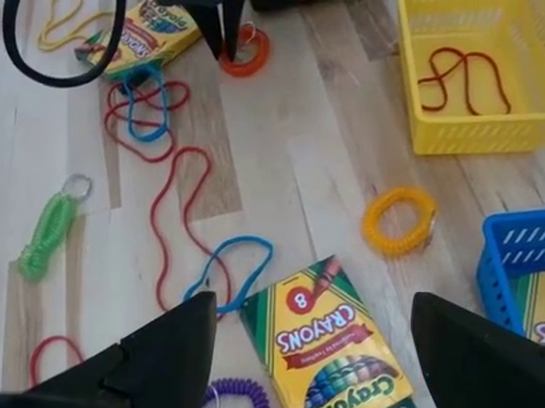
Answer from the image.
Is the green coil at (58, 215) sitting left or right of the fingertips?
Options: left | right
left
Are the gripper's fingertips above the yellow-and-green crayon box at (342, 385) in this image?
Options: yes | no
yes
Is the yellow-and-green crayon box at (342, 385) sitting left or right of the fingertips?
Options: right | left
right
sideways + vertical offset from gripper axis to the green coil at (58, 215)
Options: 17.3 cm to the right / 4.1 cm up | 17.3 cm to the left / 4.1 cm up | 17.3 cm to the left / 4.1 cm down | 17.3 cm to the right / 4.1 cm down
17.3 cm to the left / 4.1 cm down
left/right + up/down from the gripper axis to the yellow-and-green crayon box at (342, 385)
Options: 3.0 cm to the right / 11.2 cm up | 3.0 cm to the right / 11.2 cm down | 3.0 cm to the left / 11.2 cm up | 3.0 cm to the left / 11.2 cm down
3.0 cm to the right / 11.2 cm down
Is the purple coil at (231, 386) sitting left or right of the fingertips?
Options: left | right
left
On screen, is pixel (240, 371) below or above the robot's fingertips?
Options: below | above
below
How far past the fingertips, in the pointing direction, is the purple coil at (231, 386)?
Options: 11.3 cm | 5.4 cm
11.3 cm
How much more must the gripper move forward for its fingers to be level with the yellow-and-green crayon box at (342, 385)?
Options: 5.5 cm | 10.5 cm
10.5 cm
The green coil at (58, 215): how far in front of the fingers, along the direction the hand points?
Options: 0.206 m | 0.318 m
0.206 m
